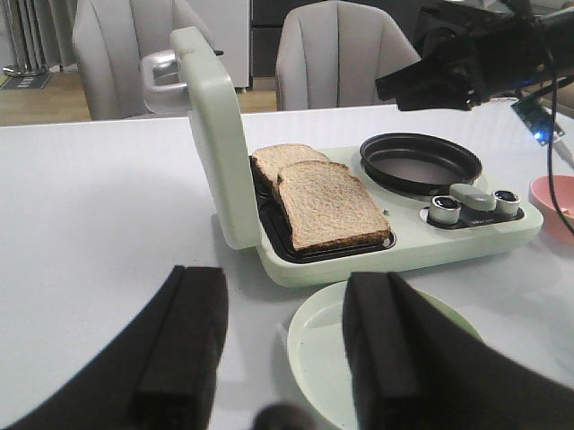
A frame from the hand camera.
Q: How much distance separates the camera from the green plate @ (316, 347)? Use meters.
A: ~0.415 m.
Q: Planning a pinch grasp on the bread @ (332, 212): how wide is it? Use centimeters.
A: ~10.4 cm.
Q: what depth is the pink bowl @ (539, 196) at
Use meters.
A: ~0.610 m.
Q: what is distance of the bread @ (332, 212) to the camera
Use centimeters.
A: ~48.5 cm.
